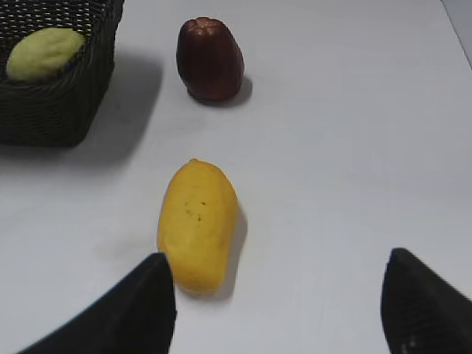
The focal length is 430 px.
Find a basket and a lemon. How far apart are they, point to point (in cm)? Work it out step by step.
Basket: pixel (62, 115), depth ≈ 40.9 cm
Lemon: pixel (43, 53), depth ≈ 45.0 cm
Offset in the image plane ≈ 8.1 cm
Depth offset = 45.0 - 40.9 = 4.1 cm
Total distance = sqrt(offset in the image plane^2 + depth offset^2) = sqrt(8.1^2 + 4.1^2) = 9.1 cm
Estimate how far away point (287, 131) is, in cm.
47.7
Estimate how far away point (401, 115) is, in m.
0.490
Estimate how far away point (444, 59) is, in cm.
56.1
